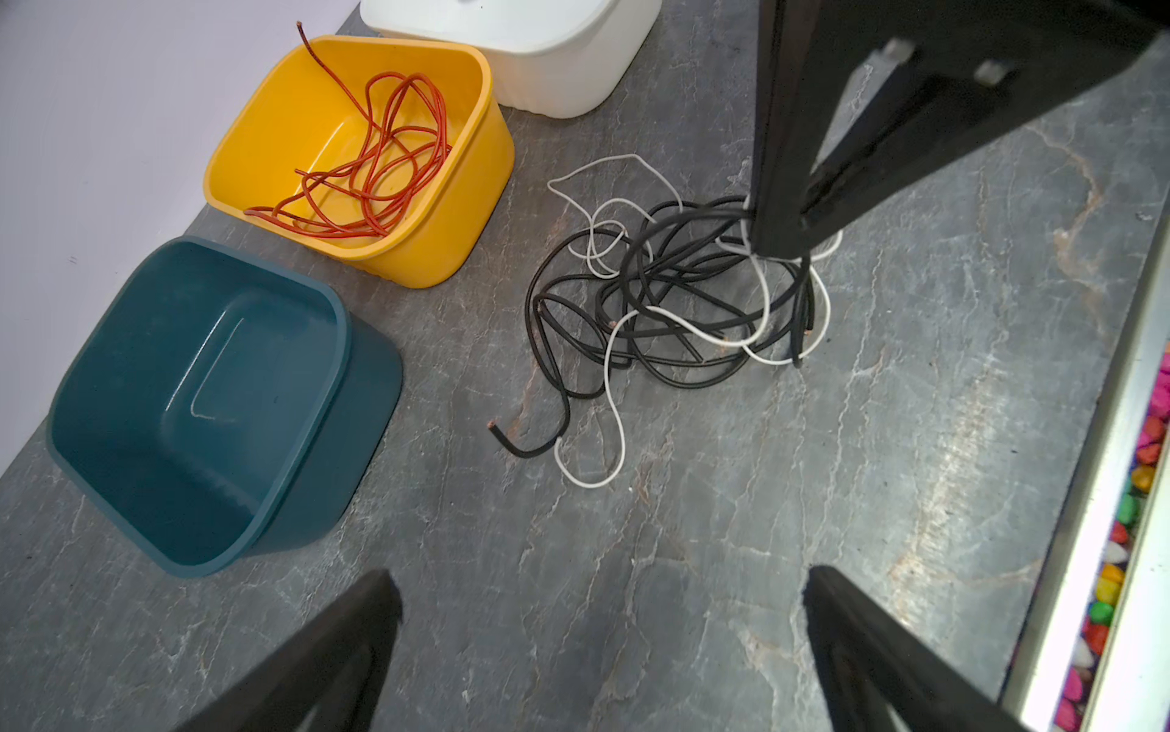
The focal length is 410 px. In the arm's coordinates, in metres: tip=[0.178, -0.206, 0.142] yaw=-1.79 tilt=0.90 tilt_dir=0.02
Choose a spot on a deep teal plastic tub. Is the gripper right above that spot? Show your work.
Deep teal plastic tub: at (225, 400)
Spot straight below the gripper: (661, 568)
Gap right in the picture ≈ -0.346 m
Gap up in the picture ≈ 0.113 m
Picture right, in the arm's axes = (cos(yaw), sin(yaw)) = (cos(-1.79), sin(-1.79)) = (-0.217, -0.976)
Picture up, in the arm's axes = (-sin(yaw), cos(yaw)) = (0.976, -0.217)
Move = gap right * picture right + gap up * picture up = -0.346 * (-0.217, -0.976) + 0.113 * (0.976, -0.217) = (0.185, 0.313) m
New position = tip + move = (0.178, -0.206) + (0.185, 0.313) = (0.363, 0.107) m
Length of the move = sqrt(0.185^2 + 0.313^2) = 0.364 m
Lined up (within 0.02 m)? 0.364 >= 0.02, so no
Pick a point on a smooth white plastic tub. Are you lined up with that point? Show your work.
Smooth white plastic tub: at (558, 49)
Spot straight below the gripper: (661, 568)
Gap right in the picture ≈ -0.036 m
Gap up in the picture ≈ 0.283 m
Picture right, in the arm's axes = (cos(yaw), sin(yaw)) = (cos(-1.79), sin(-1.79)) = (-0.217, -0.976)
Picture up, in the arm's axes = (-sin(yaw), cos(yaw)) = (0.976, -0.217)
Move = gap right * picture right + gap up * picture up = -0.036 * (-0.217, -0.976) + 0.283 * (0.976, -0.217) = (0.284, -0.026) m
New position = tip + move = (0.178, -0.206) + (0.284, -0.026) = (0.462, -0.232) m
Length of the move = sqrt(0.284^2 + (-0.026)^2) = 0.285 m
Lined up (within 0.02 m)? 0.285 >= 0.02, so no
